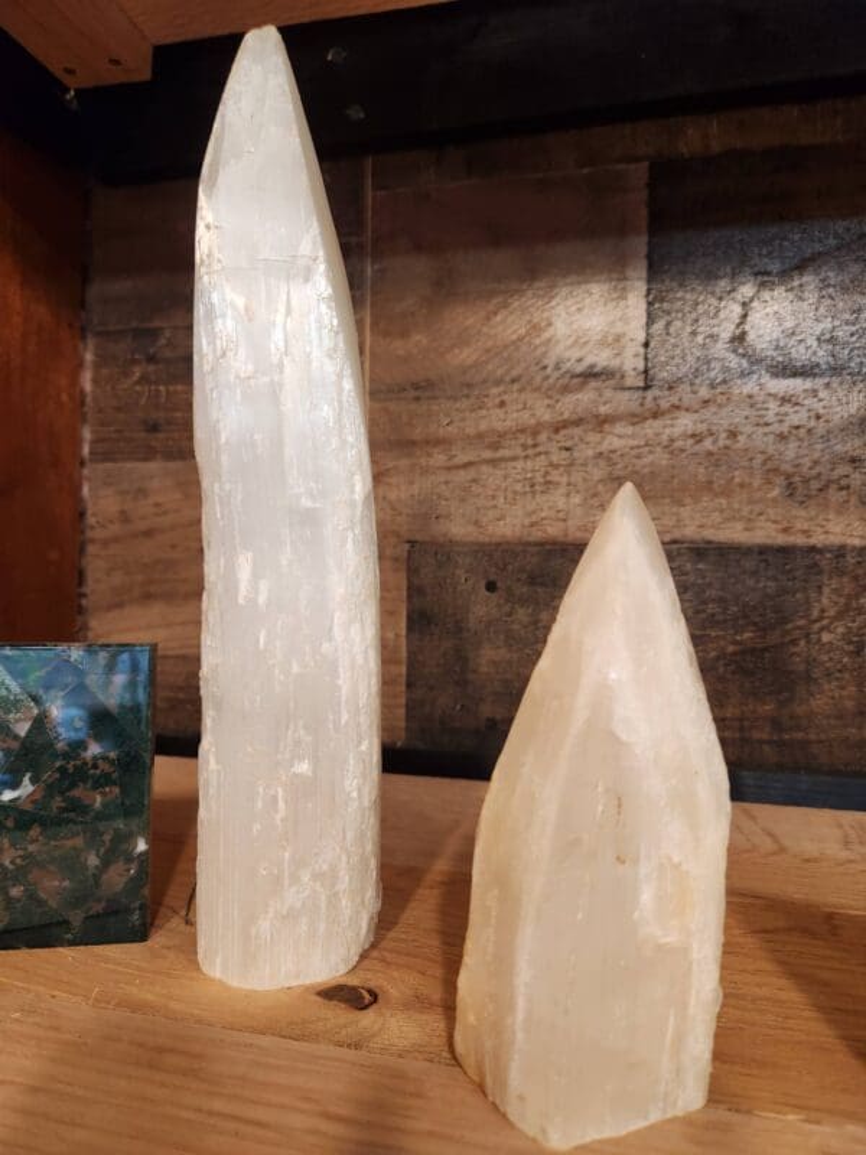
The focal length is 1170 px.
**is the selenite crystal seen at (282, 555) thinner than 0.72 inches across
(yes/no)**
no

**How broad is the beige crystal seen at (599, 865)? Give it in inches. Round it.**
2 inches

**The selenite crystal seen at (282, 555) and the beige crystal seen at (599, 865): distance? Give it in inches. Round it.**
4 inches

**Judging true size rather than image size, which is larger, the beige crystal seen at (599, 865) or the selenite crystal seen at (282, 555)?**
the selenite crystal

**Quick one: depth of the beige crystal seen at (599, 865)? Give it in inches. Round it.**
10 inches

